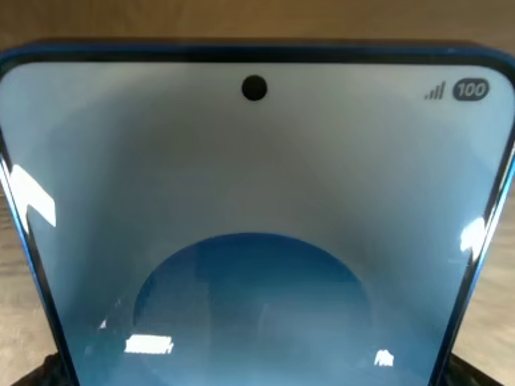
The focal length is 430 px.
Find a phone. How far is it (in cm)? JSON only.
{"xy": [254, 185], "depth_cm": 6.9}
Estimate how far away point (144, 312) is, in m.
0.08
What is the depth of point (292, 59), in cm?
6.0
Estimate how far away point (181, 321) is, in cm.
8.3
